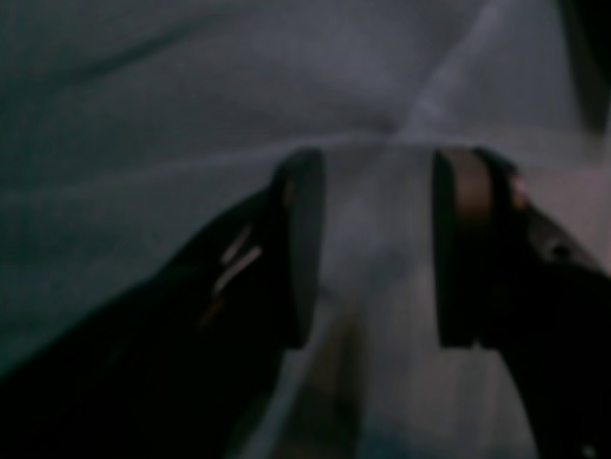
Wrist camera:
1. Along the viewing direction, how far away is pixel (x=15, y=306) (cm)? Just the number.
9.3
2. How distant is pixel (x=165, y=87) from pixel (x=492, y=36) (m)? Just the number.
0.129
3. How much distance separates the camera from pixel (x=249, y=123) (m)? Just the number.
0.117
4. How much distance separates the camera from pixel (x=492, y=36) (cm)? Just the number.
17.2
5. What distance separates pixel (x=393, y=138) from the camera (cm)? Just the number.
14.2
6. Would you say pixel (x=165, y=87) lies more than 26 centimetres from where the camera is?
no
